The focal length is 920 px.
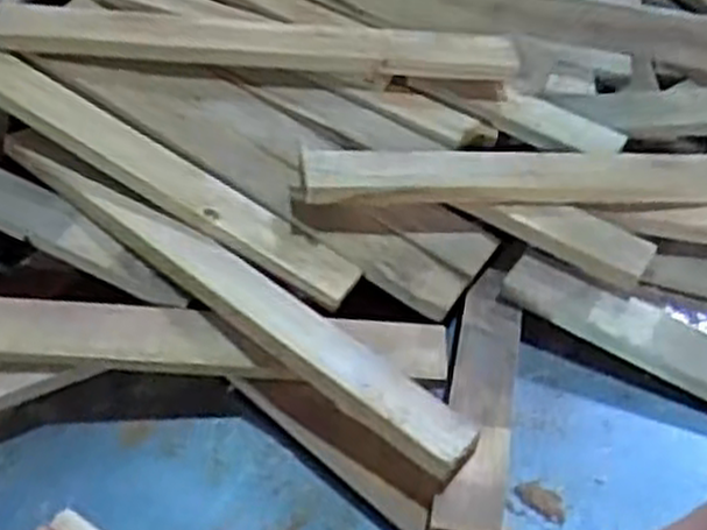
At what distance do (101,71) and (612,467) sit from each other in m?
0.593

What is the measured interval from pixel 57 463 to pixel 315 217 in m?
0.308

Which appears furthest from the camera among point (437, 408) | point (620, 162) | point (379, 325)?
point (620, 162)

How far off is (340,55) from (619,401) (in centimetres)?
44.1

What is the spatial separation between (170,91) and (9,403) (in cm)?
35.2

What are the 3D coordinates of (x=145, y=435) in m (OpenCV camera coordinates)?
(-0.177, 0.144, 0.776)

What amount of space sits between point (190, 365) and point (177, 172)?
0.196 metres

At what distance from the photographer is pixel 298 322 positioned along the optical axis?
2.521 ft

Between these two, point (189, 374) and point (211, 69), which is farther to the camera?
point (211, 69)

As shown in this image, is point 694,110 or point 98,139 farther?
point 694,110

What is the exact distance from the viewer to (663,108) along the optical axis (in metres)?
0.993

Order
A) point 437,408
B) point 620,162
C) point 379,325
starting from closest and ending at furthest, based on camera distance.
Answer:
point 437,408 < point 379,325 < point 620,162

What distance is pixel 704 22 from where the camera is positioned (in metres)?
1.045

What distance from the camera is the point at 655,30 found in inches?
41.11

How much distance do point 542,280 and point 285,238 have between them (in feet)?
0.764

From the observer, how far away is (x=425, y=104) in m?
0.962

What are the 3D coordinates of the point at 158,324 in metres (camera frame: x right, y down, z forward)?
(-0.166, 0.051, 0.782)

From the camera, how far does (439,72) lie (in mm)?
975

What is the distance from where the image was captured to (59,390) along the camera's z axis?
0.776 meters

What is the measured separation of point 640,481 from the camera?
739mm

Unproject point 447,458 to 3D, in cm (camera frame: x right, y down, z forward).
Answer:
(6.9, 14.1, 68.1)

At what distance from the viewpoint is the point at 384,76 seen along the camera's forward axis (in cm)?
97.2

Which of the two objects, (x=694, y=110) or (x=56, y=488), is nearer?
(x=56, y=488)
